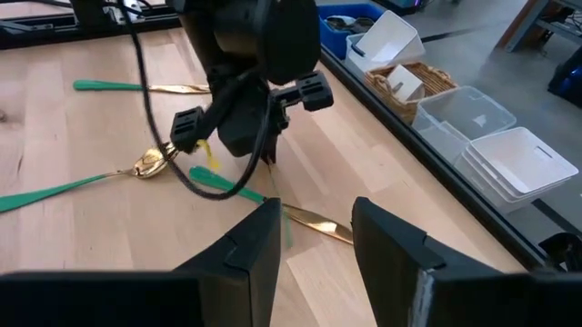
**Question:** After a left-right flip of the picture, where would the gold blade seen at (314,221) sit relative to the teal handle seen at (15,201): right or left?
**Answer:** Left.

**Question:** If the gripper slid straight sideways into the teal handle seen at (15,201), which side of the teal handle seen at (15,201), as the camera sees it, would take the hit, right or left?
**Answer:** Right.

